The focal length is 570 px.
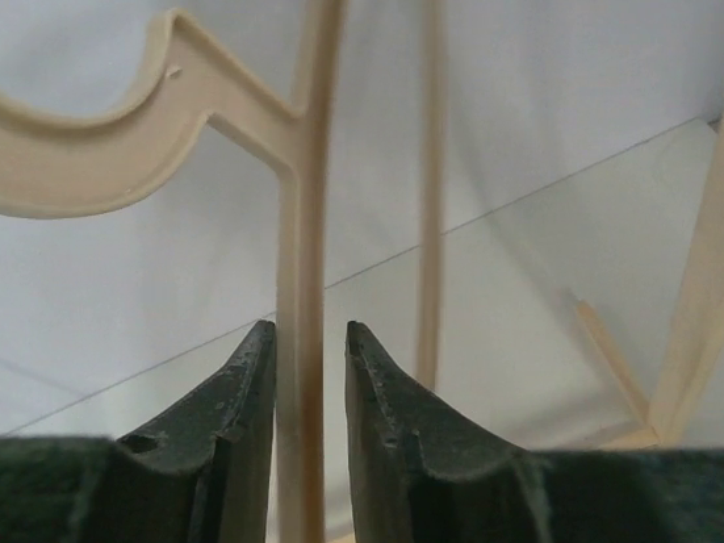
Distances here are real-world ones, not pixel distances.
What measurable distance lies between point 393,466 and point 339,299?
608mm

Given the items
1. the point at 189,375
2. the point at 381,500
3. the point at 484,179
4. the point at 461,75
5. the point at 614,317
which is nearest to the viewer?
the point at 381,500

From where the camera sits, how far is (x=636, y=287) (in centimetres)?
56.7

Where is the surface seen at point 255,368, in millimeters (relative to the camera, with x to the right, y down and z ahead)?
(-20, 18, 106)

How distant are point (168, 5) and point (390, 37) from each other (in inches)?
6.66

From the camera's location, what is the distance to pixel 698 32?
535mm

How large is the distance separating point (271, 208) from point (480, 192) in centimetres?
23.1

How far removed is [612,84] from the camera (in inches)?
21.86

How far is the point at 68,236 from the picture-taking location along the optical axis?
50.8 cm

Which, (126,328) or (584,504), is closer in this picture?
(584,504)

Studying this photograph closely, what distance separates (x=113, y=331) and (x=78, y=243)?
15.8cm

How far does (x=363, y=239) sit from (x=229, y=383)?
54.1 centimetres

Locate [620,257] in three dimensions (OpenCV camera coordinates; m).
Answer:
(0.258, -0.015, 0.587)

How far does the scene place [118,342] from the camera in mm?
660

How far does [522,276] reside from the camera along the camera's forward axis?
611 millimetres

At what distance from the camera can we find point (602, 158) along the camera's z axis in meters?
0.64

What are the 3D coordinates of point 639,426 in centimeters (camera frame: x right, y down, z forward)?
(23.8, 13.4, 50.8)

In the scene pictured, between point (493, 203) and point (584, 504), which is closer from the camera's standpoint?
point (584, 504)

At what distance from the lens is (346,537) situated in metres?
0.56

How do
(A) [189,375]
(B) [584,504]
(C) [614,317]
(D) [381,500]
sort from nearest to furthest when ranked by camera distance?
1. (B) [584,504]
2. (D) [381,500]
3. (C) [614,317]
4. (A) [189,375]

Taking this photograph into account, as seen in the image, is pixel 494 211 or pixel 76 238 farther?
pixel 494 211

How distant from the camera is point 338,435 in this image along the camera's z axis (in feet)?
1.99

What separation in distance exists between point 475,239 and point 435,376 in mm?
164
